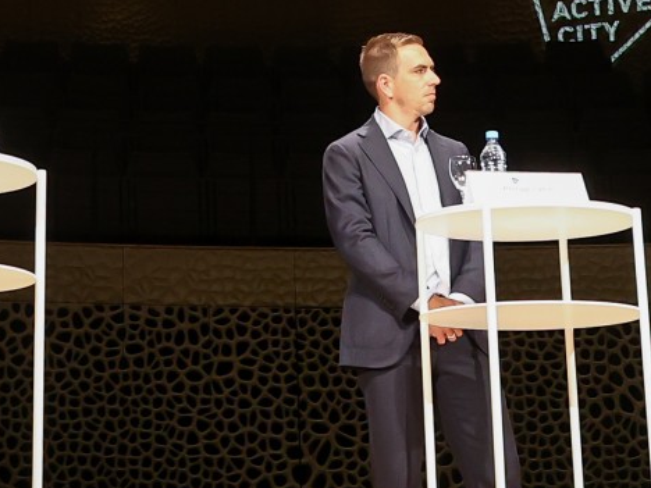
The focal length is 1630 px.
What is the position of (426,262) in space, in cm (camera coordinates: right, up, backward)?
(21, -4, -341)

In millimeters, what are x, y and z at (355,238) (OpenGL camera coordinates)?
(62, 12, -3367)

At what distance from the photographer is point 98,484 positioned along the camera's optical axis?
7346 millimetres

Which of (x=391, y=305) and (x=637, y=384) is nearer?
(x=391, y=305)

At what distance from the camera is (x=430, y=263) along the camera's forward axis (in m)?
3.43

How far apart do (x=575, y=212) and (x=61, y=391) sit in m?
4.83

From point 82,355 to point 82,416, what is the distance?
0.27 m

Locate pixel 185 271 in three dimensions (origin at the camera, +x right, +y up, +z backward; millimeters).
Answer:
(-629, -122, -7536)

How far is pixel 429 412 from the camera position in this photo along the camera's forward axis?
10.5 feet

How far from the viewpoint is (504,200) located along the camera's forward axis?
2.89 m

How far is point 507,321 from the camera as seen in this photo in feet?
10.3

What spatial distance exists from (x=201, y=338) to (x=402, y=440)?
4.24 m

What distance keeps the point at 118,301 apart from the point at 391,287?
434cm

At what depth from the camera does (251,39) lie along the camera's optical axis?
10756 mm

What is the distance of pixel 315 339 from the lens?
7.48 m

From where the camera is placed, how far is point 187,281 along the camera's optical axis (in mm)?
7538

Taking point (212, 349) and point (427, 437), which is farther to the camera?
point (212, 349)

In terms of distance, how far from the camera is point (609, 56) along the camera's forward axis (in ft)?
33.3

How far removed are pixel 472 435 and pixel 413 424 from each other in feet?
0.41

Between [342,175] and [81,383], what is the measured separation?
421 centimetres

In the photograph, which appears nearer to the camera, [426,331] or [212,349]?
[426,331]
